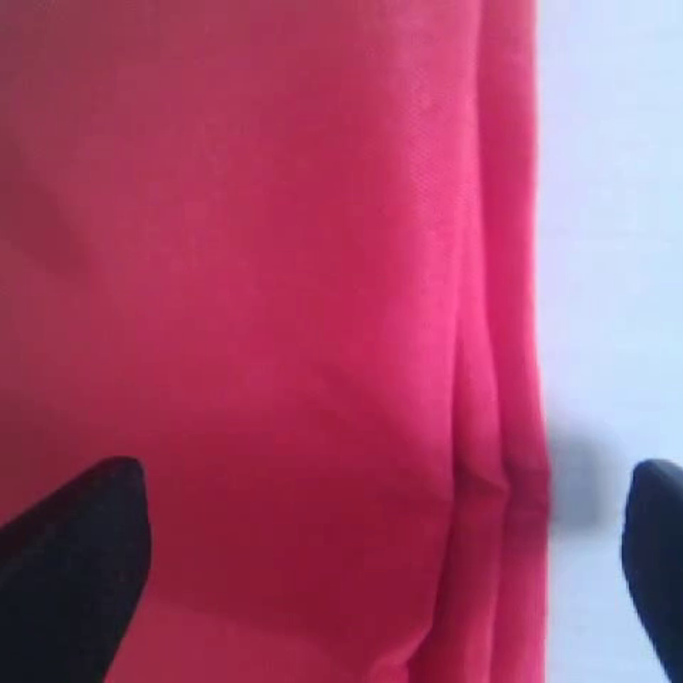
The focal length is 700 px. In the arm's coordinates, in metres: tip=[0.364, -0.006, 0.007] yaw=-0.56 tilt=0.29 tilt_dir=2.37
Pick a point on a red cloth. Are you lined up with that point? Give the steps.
Red cloth: pixel (234, 228)
Going straight down, the gripper lands at: (409, 477)
Gap right in the picture ≈ -0.035 m
Gap up in the picture ≈ 0.044 m
Picture right, in the arm's axes = (cos(yaw), sin(yaw)) = (cos(-0.56), sin(-0.56)) = (0.847, -0.531)
Picture up, in the arm's axes = (-sin(yaw), cos(yaw)) = (0.531, 0.847)
Move = gap right × picture right + gap up × picture up = -0.035 × (0.847, -0.531) + 0.044 × (0.531, 0.847) = (-0.006, 0.056) m
Goal = tip + move = (0.364, -0.006) + (-0.006, 0.056) = (0.358, 0.050) m
Distance to move = √((-0.006)² + 0.056²) = 0.056 m
Lined up (within 0.02 m)? 0.056 ≥ 0.02, so no
